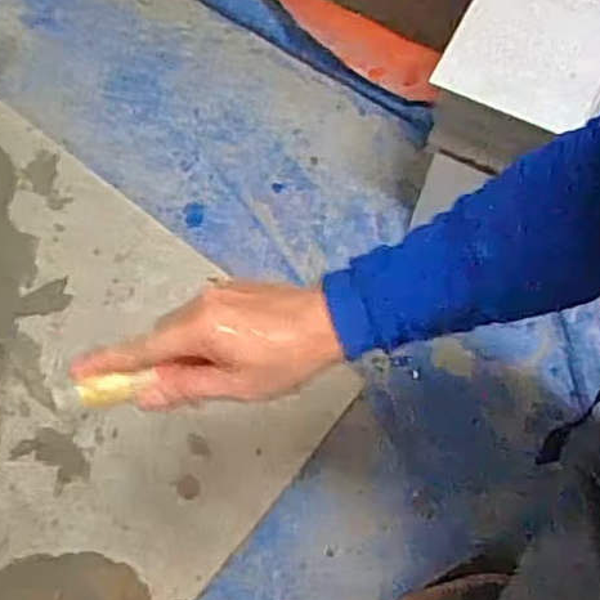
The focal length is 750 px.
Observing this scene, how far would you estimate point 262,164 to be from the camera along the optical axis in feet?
3.275

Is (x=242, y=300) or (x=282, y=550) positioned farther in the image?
(x=282, y=550)

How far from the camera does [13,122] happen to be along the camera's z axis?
102.0cm

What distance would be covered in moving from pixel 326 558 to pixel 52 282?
46.2 cm

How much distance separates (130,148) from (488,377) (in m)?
0.564

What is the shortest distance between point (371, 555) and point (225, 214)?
452mm

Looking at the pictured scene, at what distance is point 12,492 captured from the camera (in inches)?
33.45

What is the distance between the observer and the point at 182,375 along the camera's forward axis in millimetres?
482

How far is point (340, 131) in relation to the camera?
1.019 meters

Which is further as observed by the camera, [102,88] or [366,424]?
[102,88]

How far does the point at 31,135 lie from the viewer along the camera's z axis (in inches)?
39.94

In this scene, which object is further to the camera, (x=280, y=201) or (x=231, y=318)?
(x=280, y=201)

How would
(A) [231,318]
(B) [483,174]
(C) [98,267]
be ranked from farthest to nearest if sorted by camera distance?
1. (C) [98,267]
2. (B) [483,174]
3. (A) [231,318]

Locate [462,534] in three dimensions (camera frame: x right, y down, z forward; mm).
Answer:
(180, 259, 835)

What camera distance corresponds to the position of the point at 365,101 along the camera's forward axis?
1019 mm

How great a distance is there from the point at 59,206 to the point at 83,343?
193mm

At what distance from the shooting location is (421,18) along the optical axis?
97.4cm

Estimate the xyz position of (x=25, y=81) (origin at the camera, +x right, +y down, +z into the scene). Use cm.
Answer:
(-39.4, -31.3, 106.6)

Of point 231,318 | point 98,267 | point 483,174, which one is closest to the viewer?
point 231,318

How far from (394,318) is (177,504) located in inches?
17.77

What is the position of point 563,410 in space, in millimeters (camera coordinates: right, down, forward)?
(302, 126, 861)

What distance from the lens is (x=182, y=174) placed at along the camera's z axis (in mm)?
1005

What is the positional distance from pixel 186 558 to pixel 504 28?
0.641m
